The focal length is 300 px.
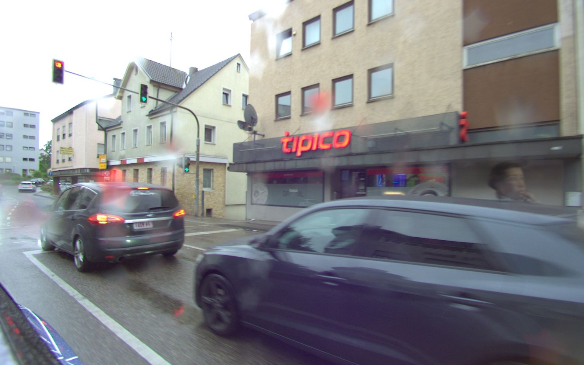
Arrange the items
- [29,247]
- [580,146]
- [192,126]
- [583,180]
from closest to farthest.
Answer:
1. [580,146]
2. [583,180]
3. [29,247]
4. [192,126]

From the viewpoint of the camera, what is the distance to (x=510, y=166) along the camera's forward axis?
7978 mm

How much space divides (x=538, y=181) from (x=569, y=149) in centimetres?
146

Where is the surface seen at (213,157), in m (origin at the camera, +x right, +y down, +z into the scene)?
(-5.00, -1.59, 20.64)

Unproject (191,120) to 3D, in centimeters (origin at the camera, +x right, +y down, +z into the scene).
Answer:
(-613, -380, 1945)

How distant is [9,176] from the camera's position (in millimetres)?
70659

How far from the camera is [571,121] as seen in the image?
23.4ft

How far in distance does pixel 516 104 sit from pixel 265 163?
815 centimetres

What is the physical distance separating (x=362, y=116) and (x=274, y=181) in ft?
20.3

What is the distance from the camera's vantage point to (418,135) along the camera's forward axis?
335 inches

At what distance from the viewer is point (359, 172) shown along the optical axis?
11.4 metres

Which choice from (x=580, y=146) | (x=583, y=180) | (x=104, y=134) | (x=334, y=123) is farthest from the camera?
(x=104, y=134)

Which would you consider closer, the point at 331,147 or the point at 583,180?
the point at 583,180

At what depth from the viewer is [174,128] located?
18.8m

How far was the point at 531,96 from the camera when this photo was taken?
25.3 feet

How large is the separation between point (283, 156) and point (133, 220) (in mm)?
7028

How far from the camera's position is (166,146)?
63.8ft

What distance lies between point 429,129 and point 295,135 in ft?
17.4

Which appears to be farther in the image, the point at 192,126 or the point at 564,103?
the point at 192,126

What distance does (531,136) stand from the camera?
7.74m

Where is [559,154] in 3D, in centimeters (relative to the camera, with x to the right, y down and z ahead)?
(578, -56, 645)

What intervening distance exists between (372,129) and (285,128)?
13.7 ft
